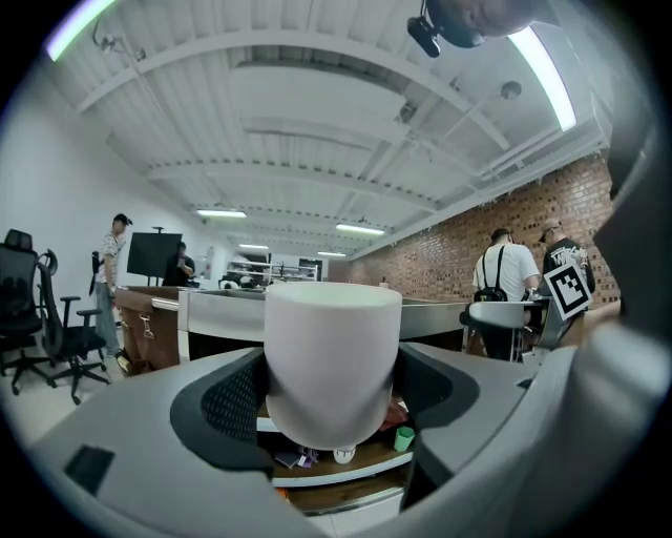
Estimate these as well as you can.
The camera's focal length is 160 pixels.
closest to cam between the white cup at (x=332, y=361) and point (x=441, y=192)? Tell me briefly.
The white cup at (x=332, y=361), I think.
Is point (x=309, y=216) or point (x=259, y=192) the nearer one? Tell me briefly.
point (x=259, y=192)
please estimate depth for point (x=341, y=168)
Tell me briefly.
Estimated at 2.28 meters.
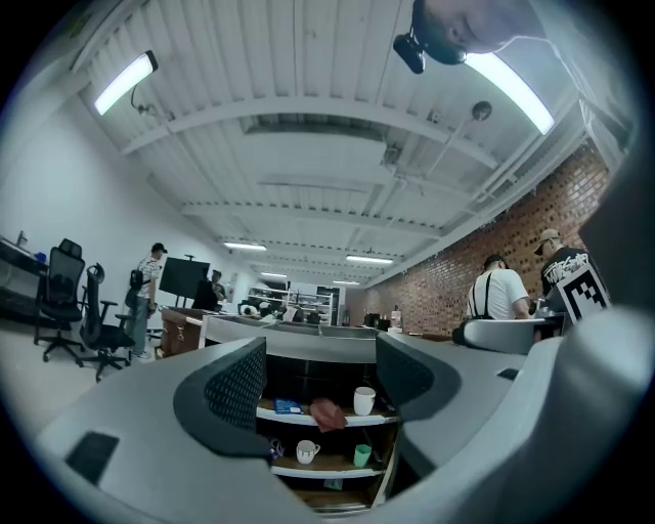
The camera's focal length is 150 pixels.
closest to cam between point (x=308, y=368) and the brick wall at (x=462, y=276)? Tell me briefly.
Point (x=308, y=368), I think.
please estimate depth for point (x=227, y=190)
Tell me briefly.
Estimated at 2.39 meters.
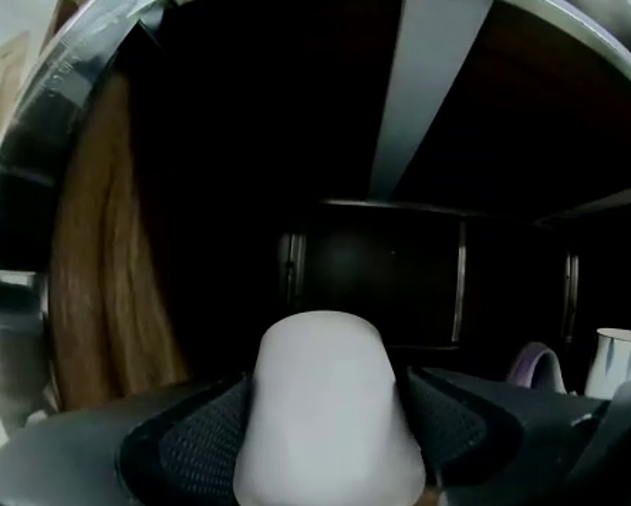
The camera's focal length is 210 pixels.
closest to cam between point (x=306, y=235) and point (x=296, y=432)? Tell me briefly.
Point (x=296, y=432), I think.
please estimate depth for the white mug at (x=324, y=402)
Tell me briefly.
Estimated at 0.07 meters.
